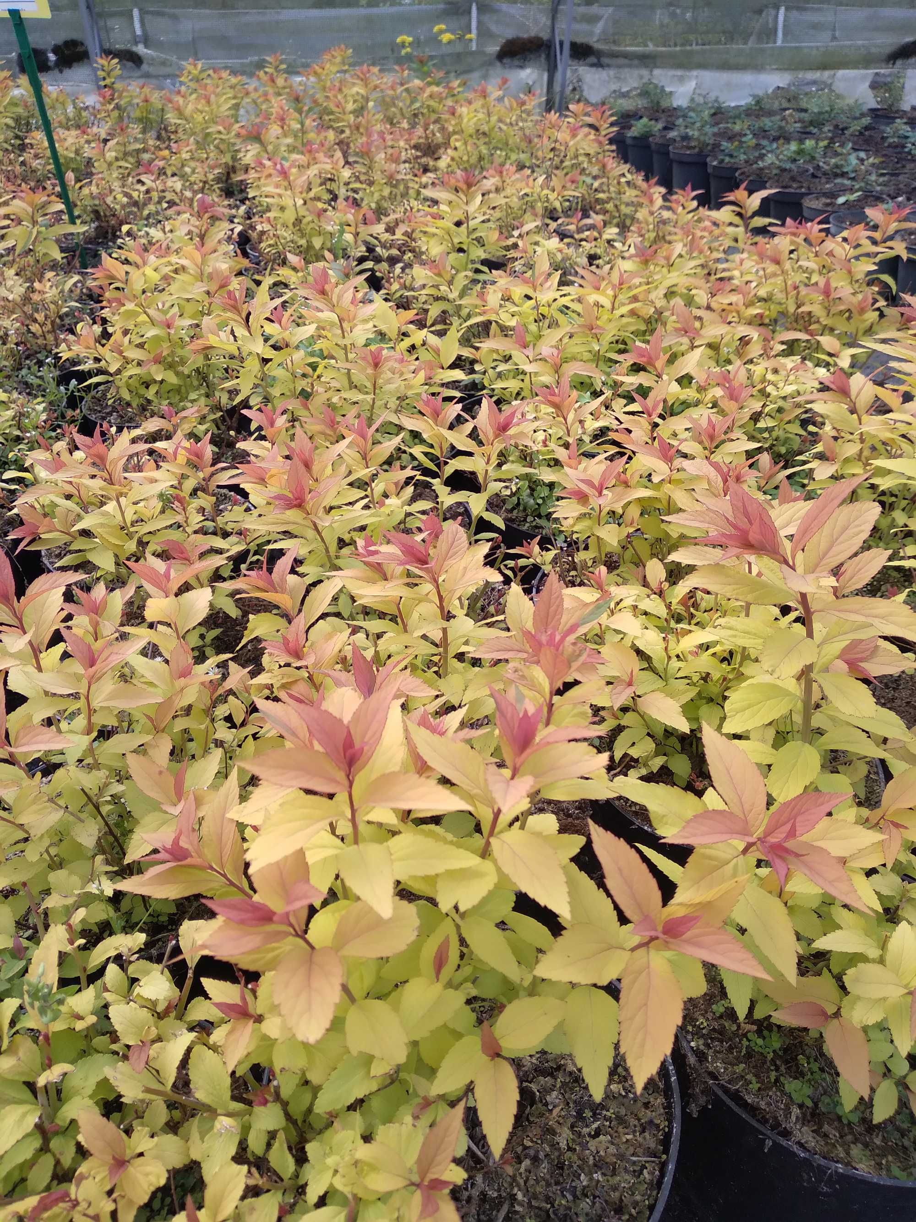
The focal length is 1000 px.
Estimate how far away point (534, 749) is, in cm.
40.0
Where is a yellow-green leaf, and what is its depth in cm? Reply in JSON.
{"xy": [592, 1034], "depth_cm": 41.0}
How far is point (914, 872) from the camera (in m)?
0.49
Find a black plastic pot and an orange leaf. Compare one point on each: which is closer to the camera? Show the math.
Black plastic pot: at (827, 208), depth ~ 169.4 cm
Orange leaf: at (647, 1013), depth ~ 37.3 cm
Compare the depths: 37.3 < 169.4
Closer: orange leaf
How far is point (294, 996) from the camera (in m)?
0.36
